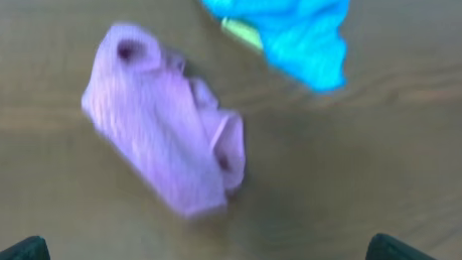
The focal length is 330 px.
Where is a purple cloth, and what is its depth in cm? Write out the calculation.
Pixel: (150, 107)
Opposite edges: (97, 51), (233, 190)
Span in pixels = √((233 − 97)² + (190 − 51)²) = 194 px
Real span ≈ 18.8 cm
Depth = focal length × real span / span in pixels = 330 × 18.8 / 194 = 32.0 cm
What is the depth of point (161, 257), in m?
0.284
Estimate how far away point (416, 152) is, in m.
0.340
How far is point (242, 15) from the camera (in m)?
0.388
